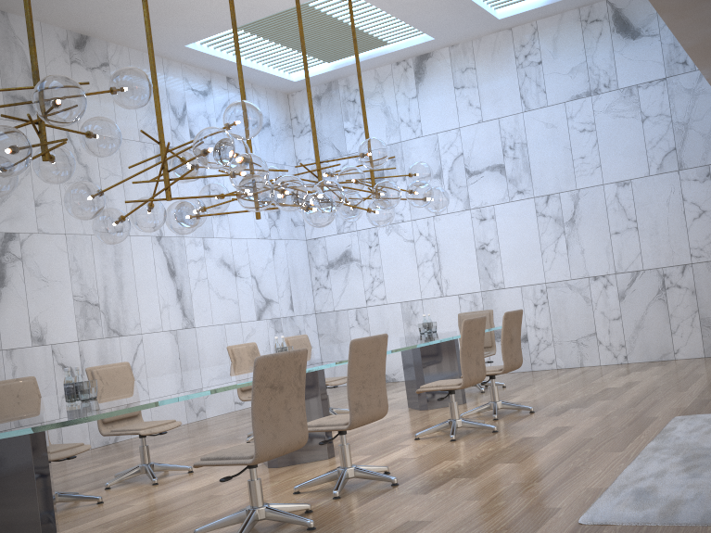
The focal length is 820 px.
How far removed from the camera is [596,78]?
11427mm

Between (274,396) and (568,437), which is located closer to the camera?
(274,396)

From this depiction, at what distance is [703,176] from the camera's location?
423 inches

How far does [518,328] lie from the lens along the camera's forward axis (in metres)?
8.00

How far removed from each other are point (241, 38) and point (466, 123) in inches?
139

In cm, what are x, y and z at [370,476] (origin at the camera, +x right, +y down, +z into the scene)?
(10, 140, 545)

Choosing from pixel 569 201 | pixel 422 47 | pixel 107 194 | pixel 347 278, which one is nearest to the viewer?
pixel 107 194

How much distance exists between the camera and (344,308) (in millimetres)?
13536

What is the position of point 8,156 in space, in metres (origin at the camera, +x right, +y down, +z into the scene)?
(-1.83, -0.58, 4.40)

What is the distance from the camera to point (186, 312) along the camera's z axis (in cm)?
1113

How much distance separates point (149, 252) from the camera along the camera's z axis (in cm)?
1070

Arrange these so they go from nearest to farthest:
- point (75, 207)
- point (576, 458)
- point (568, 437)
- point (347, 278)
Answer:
point (576, 458) < point (75, 207) < point (568, 437) < point (347, 278)

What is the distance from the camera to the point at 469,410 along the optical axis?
28.2 ft

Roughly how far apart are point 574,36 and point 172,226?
287 inches

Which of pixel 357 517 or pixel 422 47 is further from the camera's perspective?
pixel 422 47

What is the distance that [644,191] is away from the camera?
11113mm

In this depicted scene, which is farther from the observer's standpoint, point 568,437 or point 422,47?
point 422,47

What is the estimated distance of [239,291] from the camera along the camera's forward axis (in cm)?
1217

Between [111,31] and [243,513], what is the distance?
7.45m

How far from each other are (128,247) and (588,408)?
5.95 meters

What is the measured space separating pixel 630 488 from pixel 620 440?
1.54m

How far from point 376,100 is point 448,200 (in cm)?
507

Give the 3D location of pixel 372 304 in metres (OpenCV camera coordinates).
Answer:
(0.27, 0.62, 13.27)
